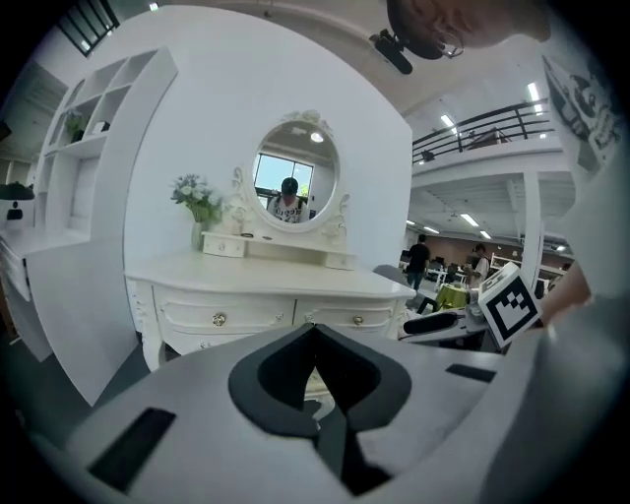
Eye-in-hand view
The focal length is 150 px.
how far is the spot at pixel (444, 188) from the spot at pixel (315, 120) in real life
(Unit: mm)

about 3482 mm

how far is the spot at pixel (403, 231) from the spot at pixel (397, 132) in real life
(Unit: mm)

about 817 mm

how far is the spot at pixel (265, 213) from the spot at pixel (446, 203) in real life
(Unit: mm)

about 4935 mm

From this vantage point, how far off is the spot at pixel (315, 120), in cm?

about 66.4 cm

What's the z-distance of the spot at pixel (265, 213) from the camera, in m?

about 0.689 m

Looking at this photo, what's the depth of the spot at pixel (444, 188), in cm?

about 249.5 cm

